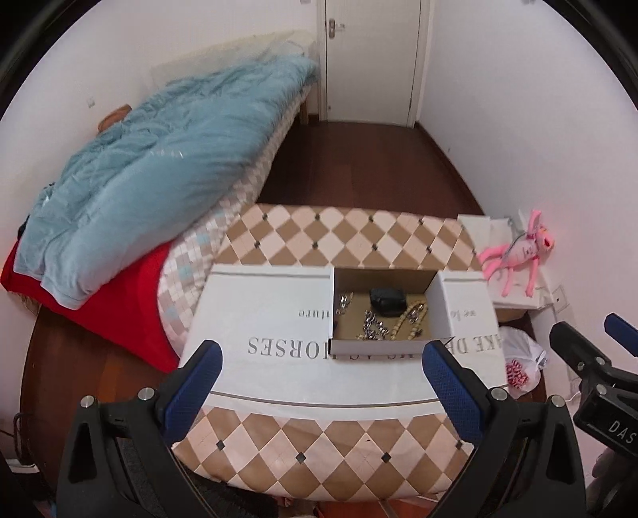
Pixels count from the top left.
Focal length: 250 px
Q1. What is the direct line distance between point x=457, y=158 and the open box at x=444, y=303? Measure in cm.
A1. 148.9 cm

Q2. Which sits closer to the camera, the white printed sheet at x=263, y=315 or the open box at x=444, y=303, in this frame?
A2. The open box

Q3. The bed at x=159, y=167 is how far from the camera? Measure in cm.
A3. 40.3 cm

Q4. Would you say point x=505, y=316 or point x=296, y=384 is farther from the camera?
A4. Point x=505, y=316

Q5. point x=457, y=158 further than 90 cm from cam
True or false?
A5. True

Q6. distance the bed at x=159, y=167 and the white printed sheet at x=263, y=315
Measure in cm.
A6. 38.3 cm

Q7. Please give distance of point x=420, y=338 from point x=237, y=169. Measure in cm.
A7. 55.6 cm

